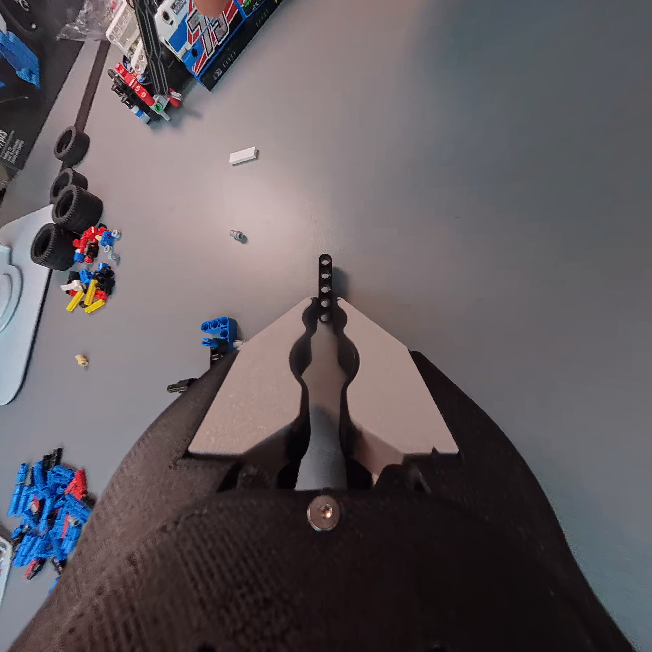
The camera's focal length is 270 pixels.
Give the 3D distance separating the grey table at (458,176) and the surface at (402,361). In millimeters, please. 114
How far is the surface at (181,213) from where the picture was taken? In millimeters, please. 230
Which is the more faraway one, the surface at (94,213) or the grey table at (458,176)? surface at (94,213)
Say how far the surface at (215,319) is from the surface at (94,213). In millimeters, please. 215
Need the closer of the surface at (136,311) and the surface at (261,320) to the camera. surface at (261,320)
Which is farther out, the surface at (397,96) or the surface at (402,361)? surface at (397,96)
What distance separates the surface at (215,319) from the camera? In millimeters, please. 180
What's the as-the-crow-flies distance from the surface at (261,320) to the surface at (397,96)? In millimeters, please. 163
